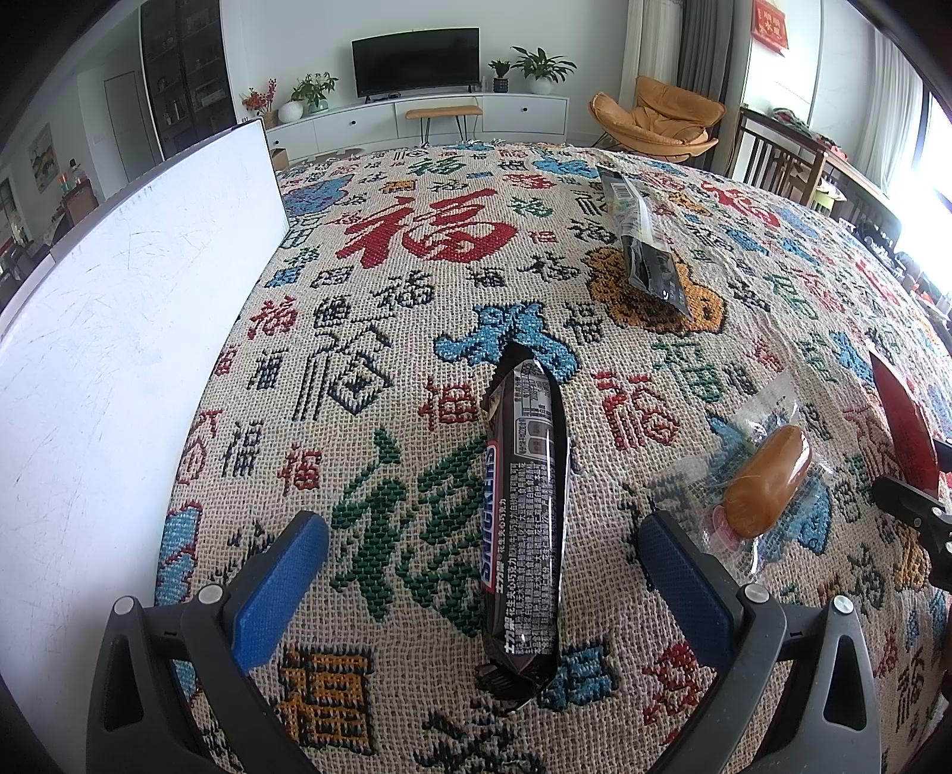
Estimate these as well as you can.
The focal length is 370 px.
- What gripper opening do I need for the dark chocolate bar at pixel (x=527, y=512)?
- 2.2 cm
- How far away from the viewer does the dark chocolate bar at pixel (x=527, y=512) sit?
(1) 2.8 cm
(2) 5.1 cm
(3) 1.6 cm
(4) 9.3 cm
- 4
